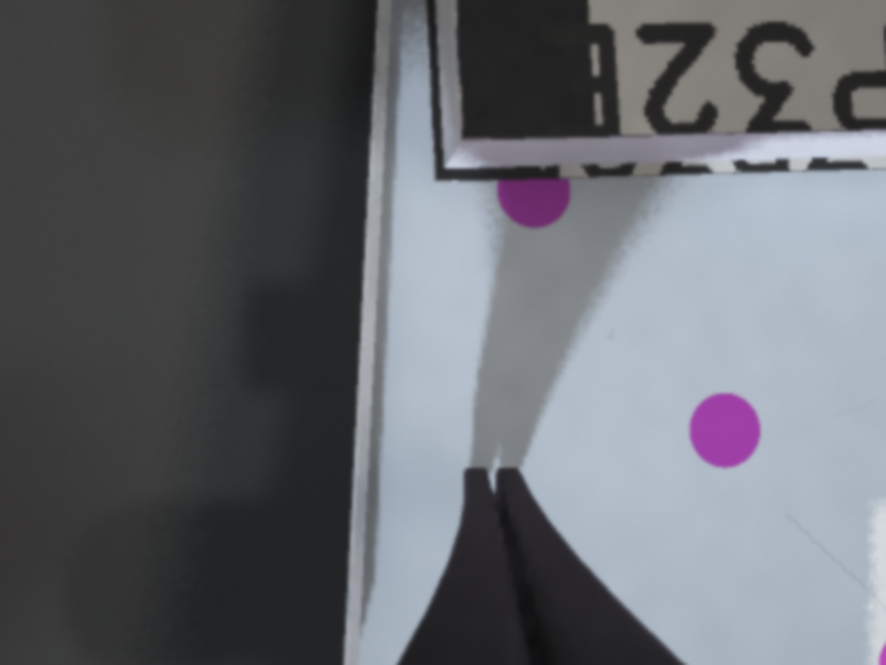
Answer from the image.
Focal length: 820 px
(1) Tell me how the hand must move, in its own frame, to be at the phone.
Solution: Left 5.4 centimetres, up 3.3 centimetres and forward 0.4 centimetres.
